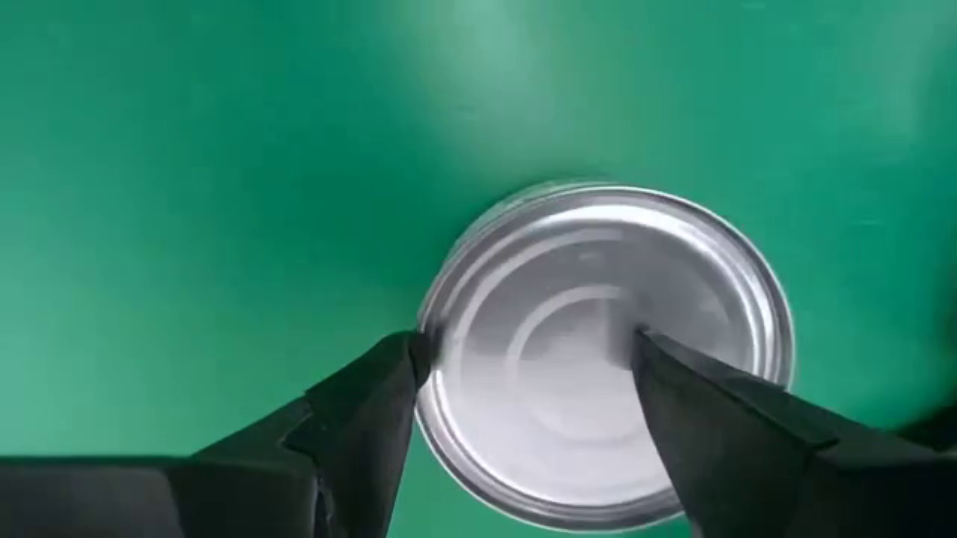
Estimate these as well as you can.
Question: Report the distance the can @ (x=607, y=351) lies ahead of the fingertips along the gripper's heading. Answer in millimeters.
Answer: Approx. 8 millimeters

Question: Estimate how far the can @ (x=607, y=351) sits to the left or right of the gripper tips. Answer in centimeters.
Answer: Right 1.9 centimeters

